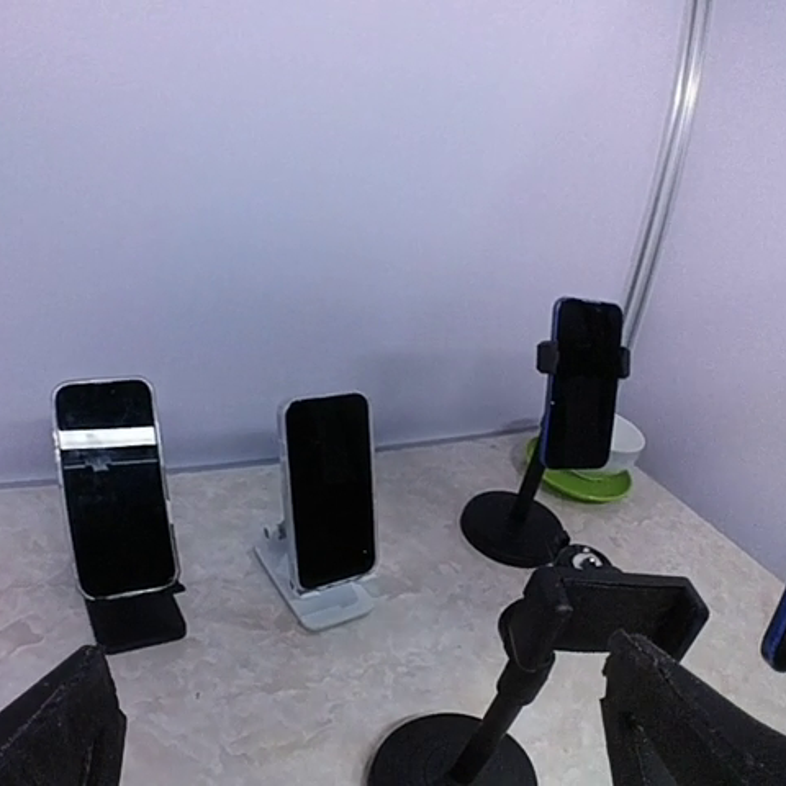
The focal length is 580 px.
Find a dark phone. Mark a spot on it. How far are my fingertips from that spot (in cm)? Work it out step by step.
Where the fingertips would meet: pixel (360, 680), depth ≈ 9.4 cm
Dark phone: pixel (325, 429), depth ≈ 42.0 cm
Forward = object depth - fingertip depth = 42.0 - 9.4 = 32.6 cm
Right of the fingertips ≈ -2.2 cm
Down from the fingertips ≈ -2.5 cm
Total distance = √(forward² + right² + down²) = √(32.6² + (-2.2)² + (-2.5)²) = 32.8 cm
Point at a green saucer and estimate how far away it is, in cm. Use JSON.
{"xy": [608, 490], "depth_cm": 66.7}
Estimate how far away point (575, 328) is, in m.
0.459
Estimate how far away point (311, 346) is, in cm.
62.8
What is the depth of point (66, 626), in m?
0.378
